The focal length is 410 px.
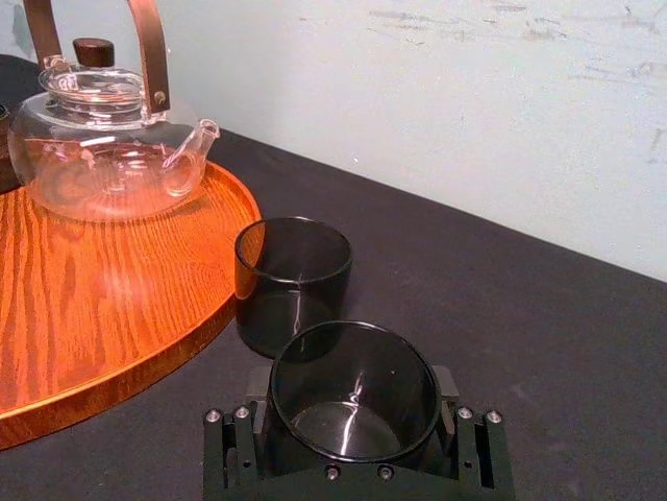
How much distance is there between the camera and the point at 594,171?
0.352m

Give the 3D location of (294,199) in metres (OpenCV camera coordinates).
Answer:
(-0.040, -0.055, 0.396)

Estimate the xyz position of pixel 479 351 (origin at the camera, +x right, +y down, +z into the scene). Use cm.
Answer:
(9.1, 5.9, 25.8)

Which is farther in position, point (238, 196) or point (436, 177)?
point (436, 177)

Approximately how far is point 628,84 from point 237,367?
14.00 inches

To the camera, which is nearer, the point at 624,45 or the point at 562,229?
the point at 624,45

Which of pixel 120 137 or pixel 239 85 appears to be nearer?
pixel 120 137

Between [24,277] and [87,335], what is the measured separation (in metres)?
0.076

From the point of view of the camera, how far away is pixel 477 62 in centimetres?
36.2

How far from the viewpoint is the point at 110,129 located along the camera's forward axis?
0.287 m

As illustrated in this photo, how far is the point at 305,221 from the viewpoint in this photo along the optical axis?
0.255 meters

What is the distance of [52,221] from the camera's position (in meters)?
0.314

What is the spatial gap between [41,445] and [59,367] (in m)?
0.039

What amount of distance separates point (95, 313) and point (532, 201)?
0.370 m

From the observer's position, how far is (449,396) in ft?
0.533

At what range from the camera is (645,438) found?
0.716 feet

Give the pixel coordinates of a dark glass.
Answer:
(355, 366)

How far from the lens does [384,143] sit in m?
0.439
